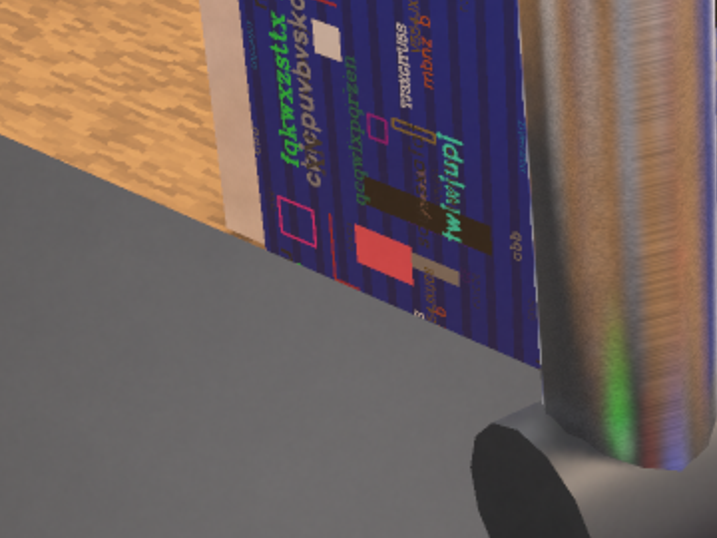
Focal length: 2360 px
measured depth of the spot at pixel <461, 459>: 1183 mm
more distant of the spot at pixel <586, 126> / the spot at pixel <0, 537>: the spot at pixel <0, 537>
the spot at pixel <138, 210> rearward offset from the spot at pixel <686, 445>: 532 mm
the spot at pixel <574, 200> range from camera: 797 mm
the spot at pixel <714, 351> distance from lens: 849 mm
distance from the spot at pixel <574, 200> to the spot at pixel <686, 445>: 112 mm
